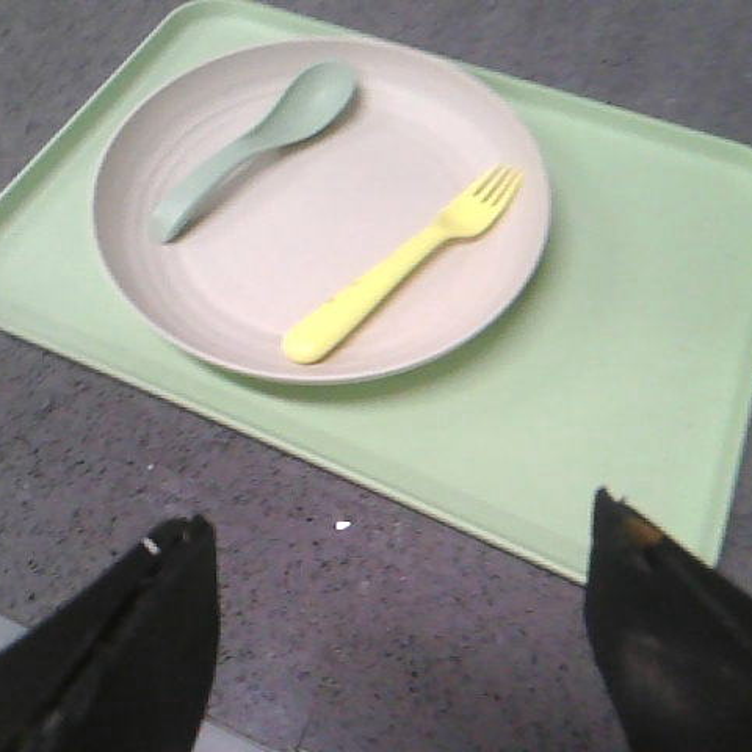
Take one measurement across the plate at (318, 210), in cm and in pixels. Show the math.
Actual size ≈ 22.2 cm
Opposite edges: (95, 218), (549, 204)
Size in pixels = √((549 − 95)² + (218 − 204)²) = 454 px
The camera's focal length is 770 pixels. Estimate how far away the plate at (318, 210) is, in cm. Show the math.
Distance from the camera = focal length × actual size / size in pixels = 770 × 22.2 / 454 = 37.7 cm
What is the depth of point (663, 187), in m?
0.417
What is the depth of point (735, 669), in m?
0.072
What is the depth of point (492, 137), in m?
0.432
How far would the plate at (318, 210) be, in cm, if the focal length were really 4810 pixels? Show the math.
Distance from the camera = focal length × actual size / size in pixels = 4810 × 22.2 / 454 = 235.2 cm
